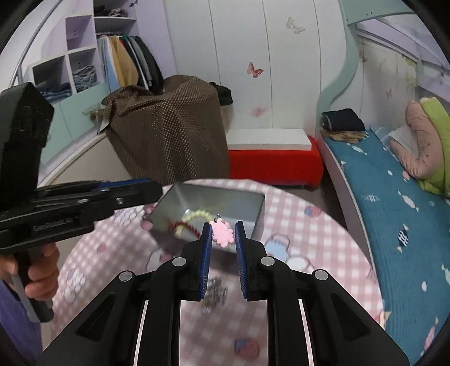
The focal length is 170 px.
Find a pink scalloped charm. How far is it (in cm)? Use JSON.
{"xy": [222, 234], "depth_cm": 13.2}
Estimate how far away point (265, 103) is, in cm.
126.9
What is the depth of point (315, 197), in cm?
122.4
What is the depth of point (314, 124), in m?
1.259
